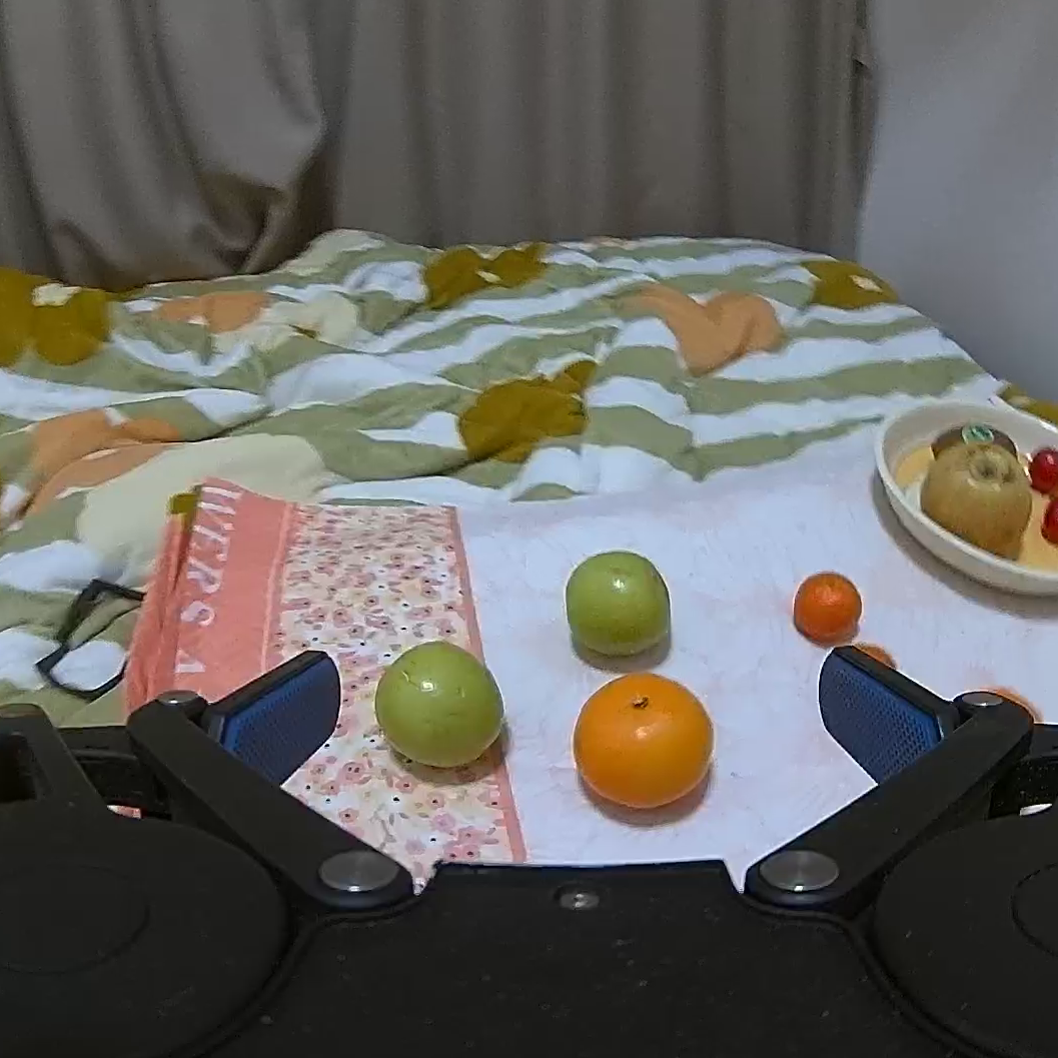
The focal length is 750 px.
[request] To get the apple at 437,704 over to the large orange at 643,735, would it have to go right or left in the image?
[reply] Right
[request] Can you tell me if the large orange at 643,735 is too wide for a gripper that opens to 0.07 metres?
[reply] No
